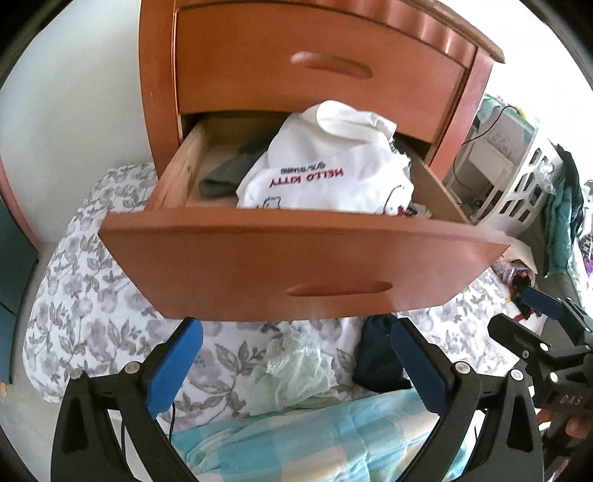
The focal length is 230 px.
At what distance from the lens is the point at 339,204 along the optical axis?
21.5 cm

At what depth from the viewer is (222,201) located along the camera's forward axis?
0.270m

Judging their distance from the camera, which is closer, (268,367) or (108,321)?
(268,367)

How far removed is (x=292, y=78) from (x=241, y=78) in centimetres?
6.1

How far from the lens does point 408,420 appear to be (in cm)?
17.6

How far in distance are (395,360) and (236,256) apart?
1.047 ft

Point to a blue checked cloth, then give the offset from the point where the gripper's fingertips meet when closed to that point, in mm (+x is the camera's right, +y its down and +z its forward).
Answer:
[304,441], offset (9, 146, 35)

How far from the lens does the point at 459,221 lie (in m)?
0.241

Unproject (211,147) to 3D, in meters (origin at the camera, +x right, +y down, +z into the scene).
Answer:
(-0.152, -0.194, 0.355)

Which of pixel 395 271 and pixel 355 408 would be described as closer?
pixel 395 271

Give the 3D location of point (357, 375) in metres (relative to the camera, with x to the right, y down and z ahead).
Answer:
(0.096, 0.185, 0.307)

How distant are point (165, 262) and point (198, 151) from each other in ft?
0.711

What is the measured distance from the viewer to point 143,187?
52.8 centimetres

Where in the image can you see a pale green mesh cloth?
[297, 371]

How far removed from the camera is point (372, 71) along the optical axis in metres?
0.202

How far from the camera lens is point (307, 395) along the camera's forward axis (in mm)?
260

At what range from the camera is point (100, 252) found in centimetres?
38.4

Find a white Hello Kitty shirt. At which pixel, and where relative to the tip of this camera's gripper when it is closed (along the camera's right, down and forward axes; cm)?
[326, 174], offset (3.3, -12.0, 10.1)

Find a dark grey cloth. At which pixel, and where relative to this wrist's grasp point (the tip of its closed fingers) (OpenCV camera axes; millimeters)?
(226, 178), offset (-85, -129, 129)

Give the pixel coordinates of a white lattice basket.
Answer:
(526, 189)

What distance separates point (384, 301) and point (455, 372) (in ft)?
0.587

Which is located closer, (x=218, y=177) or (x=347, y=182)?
(x=347, y=182)
